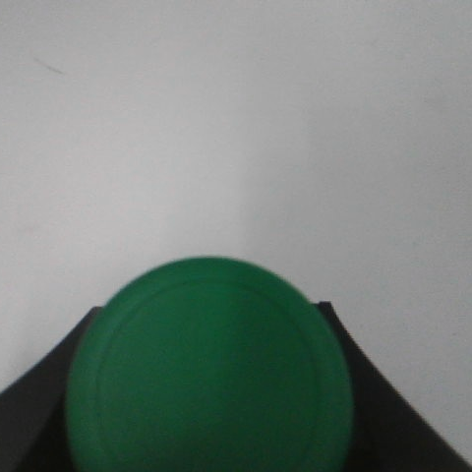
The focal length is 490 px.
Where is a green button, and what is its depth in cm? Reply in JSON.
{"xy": [212, 383], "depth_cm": 7.3}
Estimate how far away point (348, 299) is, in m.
0.161
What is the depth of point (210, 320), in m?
0.079
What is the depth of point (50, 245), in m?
0.160
